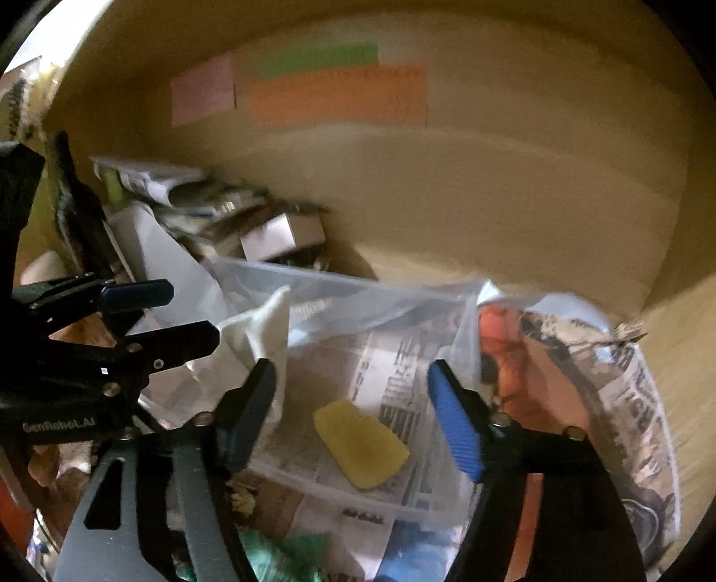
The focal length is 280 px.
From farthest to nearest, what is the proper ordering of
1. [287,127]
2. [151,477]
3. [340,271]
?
[340,271]
[287,127]
[151,477]

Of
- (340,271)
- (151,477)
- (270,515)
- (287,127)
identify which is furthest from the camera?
(340,271)

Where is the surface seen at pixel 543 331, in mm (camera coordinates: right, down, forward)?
(241, 44, 283)

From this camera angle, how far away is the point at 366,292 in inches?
8.99

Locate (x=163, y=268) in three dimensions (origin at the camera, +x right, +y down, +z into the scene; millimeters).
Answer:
(-216, -33, 264)

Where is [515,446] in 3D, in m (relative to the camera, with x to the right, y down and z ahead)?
(0.050, 0.045, 0.063)

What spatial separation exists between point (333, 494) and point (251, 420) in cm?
5.8

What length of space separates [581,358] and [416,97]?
1.128ft

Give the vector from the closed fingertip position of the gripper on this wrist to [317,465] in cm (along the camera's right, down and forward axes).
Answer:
(-2.6, 8.8, 4.6)

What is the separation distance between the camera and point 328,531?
0.434 ft

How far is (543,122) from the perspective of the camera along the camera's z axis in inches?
6.65

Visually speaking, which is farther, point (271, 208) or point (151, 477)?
point (271, 208)

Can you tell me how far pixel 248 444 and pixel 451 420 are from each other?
71 mm

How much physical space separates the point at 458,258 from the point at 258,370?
25.7 cm

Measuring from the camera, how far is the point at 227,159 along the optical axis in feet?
1.070

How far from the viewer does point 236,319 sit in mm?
206

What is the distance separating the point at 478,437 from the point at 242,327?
0.592 feet

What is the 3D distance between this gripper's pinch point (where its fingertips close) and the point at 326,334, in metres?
0.150

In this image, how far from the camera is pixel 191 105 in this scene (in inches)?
11.31

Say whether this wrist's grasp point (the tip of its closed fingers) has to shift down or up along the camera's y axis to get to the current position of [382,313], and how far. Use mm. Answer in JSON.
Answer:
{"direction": "up", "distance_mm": 21}

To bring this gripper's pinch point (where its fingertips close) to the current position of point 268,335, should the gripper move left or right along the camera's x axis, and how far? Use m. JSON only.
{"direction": "left", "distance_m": 0.063}

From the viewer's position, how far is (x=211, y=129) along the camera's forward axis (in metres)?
0.303

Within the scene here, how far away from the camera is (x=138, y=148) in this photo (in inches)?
13.09

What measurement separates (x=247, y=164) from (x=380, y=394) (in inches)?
12.70

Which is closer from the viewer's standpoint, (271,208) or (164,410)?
(164,410)

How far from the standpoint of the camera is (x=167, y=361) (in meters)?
0.103

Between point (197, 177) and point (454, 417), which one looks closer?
point (454, 417)
